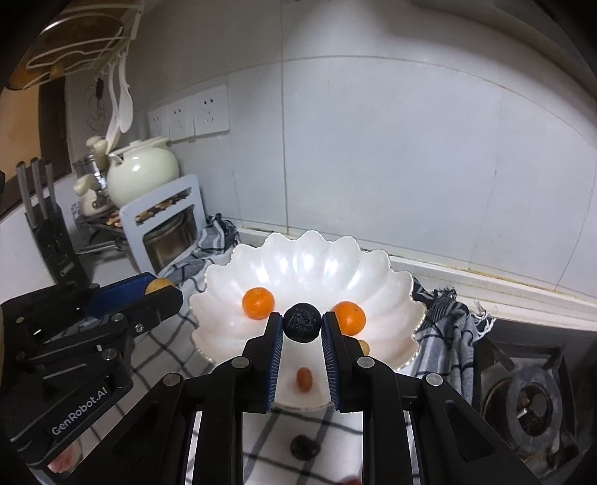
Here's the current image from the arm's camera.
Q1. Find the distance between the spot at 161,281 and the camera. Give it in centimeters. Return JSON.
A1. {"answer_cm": 12.8}

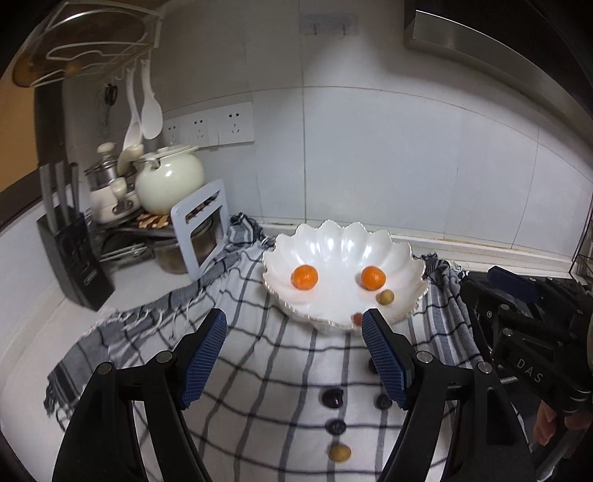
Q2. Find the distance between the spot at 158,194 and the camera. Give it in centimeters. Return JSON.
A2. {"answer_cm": 37.1}

